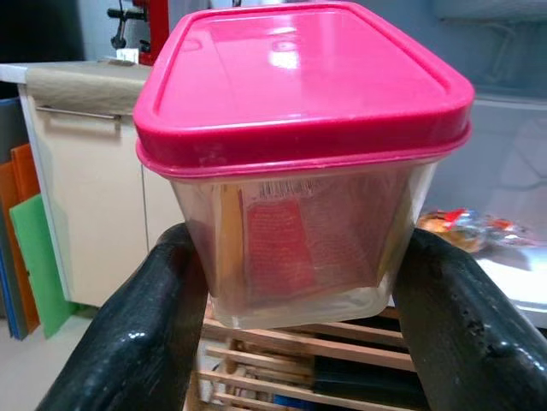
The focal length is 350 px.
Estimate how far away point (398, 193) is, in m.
0.07
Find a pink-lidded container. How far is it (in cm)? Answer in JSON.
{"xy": [299, 154], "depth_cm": 6.0}
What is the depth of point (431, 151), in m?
0.06
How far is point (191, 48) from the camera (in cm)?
9.4
